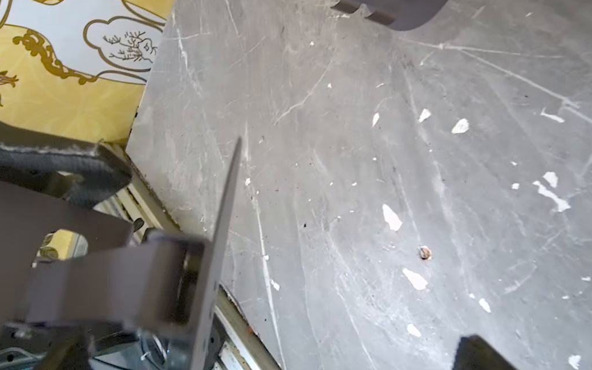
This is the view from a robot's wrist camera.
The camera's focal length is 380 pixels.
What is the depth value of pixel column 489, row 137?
29.6 centimeters
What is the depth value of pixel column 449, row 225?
31.4 centimeters
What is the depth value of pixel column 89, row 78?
59.8 centimeters
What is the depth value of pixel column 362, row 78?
35.7 centimeters
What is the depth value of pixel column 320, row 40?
38.4 centimeters
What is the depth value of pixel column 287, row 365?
41.1 centimeters
